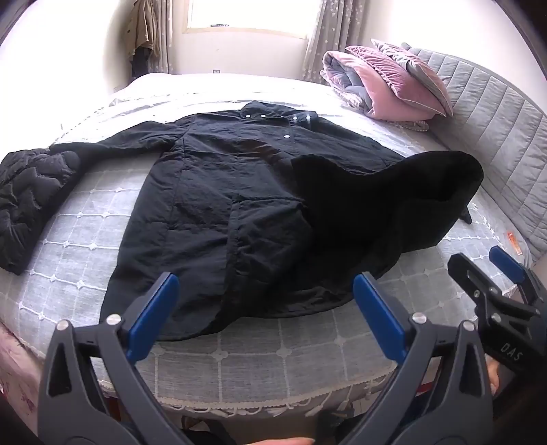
What's the depth to the black coat at (212, 205)? In inches, please. Approx. 12.1 in
Now find how far the black coat at (212, 205) is from the surface at (123, 303). In inches, please. Approx. 7.4 in
Kindly provide the distance between the surface at (430, 147) and the surface at (343, 182). In inches, please. Approx. 38.3 in
How far away from the viewer does the surface at (123, 303) sit? In inches, please. Approx. 7.3 in
So how far away from us is the surface at (305, 143) in this picture? In inches, please. Approx. 19.5 in
please estimate depth for the surface at (367, 63)
In inches, please. Approx. 33.1 in
Please estimate how far the surface at (367, 63) lies from the surface at (305, 143). In inches, please. Approx. 34.9 in
Could you check if the surface at (343, 182) is closer to the camera than 4.3 in? Answer yes or no. No
